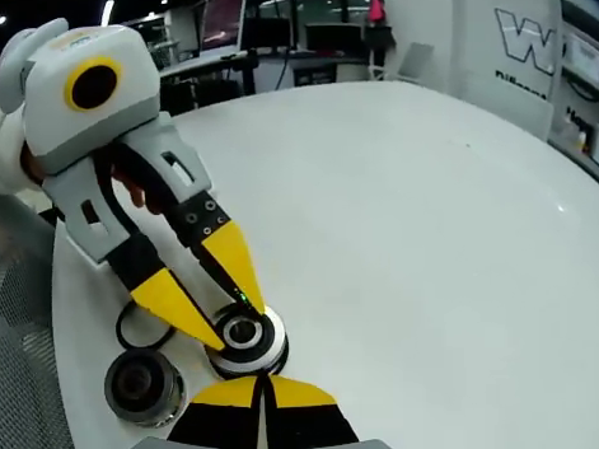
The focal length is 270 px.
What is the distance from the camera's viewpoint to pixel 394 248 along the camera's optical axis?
19.7 centimetres

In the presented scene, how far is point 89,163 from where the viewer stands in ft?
0.345

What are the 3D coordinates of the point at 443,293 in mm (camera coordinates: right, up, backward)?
(101, -45, -164)

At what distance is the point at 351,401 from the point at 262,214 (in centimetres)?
16.2

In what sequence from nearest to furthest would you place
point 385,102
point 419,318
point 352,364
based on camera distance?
point 352,364, point 419,318, point 385,102

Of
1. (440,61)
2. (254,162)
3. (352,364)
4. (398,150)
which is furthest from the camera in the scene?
(440,61)

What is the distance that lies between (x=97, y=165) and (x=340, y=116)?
1.394 ft

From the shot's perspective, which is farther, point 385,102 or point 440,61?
point 440,61

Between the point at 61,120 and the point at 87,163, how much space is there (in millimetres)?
33

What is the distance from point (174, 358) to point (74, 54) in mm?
162

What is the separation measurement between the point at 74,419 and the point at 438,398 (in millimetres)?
207

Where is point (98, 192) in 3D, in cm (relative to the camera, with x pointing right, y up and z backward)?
(-9.8, 1.8, -10.5)

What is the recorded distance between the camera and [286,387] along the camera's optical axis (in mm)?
87

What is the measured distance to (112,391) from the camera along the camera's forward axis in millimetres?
89

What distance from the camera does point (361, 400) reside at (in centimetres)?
11.2

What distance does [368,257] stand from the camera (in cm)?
19.0

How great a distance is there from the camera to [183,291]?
4.29 inches

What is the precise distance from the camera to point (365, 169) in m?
0.296

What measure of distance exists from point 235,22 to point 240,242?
2.181 ft

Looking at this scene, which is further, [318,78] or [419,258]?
[318,78]

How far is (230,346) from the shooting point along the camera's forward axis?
11.6 cm

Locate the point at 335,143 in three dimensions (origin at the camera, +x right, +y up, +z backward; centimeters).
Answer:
(5.0, 11.1, -35.6)

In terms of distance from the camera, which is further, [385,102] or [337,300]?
[385,102]
